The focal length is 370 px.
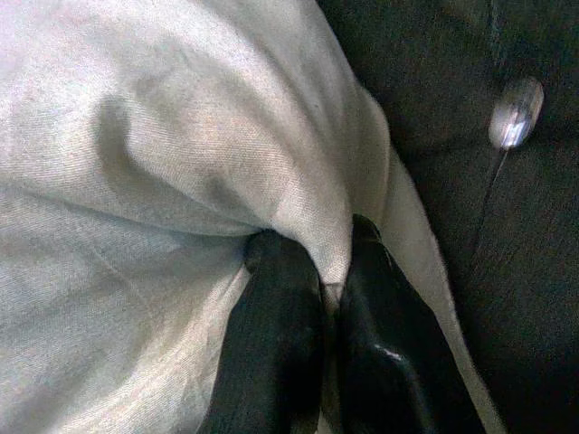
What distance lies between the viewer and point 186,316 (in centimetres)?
9.0

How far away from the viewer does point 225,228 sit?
0.082m

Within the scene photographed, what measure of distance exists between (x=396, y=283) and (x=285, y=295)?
2.0 cm

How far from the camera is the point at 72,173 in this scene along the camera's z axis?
66 millimetres

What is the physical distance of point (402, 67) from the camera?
15.0 centimetres

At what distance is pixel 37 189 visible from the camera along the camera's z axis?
6.9 centimetres

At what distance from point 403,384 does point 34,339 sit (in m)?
0.074

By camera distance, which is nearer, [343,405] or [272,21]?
[343,405]

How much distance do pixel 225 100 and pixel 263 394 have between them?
52mm

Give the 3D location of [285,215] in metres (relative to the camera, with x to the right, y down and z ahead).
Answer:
(-0.001, 0.001, 0.071)

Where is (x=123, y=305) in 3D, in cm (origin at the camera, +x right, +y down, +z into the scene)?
(-3.8, 2.1, 8.2)

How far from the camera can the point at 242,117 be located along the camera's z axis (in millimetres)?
71

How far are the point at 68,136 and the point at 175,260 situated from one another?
3.3cm

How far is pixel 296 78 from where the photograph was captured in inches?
3.30

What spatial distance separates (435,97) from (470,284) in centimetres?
7.1

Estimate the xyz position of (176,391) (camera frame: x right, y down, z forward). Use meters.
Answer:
(-0.025, 0.040, 0.082)

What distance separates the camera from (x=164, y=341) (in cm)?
8.7

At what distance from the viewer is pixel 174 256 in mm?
83

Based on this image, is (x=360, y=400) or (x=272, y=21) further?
(x=272, y=21)

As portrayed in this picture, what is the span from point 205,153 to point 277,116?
16 millimetres
